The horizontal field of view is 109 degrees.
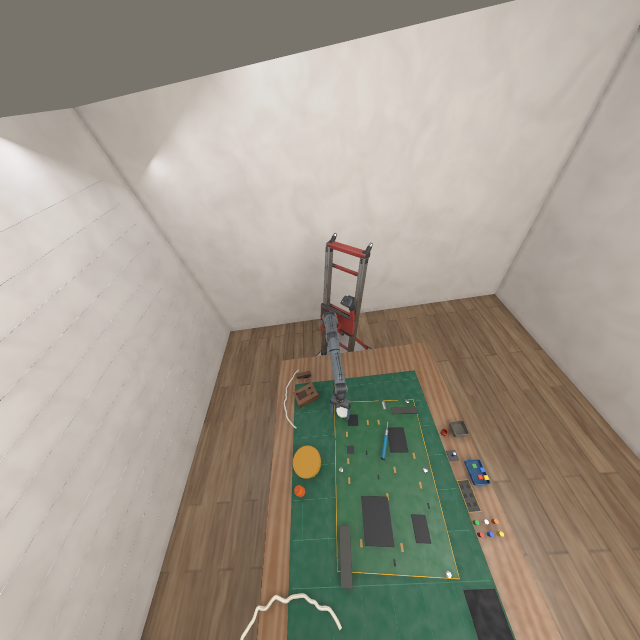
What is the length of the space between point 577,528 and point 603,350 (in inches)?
58.24

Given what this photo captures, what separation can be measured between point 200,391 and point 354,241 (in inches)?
99.15

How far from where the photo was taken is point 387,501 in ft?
4.506

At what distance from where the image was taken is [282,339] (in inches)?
133.87

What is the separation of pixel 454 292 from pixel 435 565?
3.018 metres

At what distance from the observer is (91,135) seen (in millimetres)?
1839

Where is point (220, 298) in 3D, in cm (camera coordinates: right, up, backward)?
(-139.4, 30.1, -317.2)

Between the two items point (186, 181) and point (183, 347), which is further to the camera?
point (183, 347)

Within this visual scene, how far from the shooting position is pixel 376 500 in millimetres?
1385

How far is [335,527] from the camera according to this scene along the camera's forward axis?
1.351 m

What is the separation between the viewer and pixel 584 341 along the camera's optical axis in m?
2.201

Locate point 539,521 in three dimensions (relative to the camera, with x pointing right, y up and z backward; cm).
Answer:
(169.9, -156.0, -175.2)

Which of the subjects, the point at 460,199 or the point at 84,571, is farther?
the point at 460,199

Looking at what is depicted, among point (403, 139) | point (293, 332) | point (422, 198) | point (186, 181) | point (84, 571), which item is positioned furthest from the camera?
point (293, 332)

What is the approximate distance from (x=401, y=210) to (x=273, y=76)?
1546mm

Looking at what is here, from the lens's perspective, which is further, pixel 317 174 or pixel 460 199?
pixel 460 199

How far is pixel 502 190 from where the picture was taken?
2.301 meters

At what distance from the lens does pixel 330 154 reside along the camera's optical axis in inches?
79.30

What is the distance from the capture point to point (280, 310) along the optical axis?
339.6cm

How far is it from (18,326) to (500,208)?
400.5cm

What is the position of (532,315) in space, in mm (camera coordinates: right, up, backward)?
(2581, 55, -2749)

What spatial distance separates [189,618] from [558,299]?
4.341m

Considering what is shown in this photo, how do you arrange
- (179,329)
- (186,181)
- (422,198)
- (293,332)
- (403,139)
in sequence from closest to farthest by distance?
(403,139)
(186,181)
(422,198)
(179,329)
(293,332)
